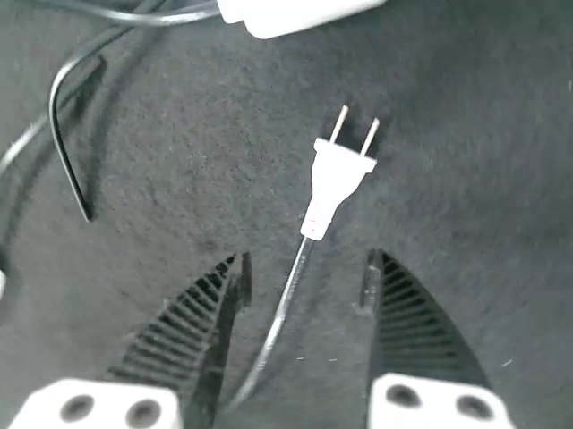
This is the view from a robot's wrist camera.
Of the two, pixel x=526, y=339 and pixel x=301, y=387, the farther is pixel x=301, y=387.
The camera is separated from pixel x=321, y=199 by 169 mm.
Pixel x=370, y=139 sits 159 mm from the camera.
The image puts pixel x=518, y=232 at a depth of 160 mm.
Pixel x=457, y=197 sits 160 mm from the camera.
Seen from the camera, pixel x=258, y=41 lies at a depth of 156 mm.
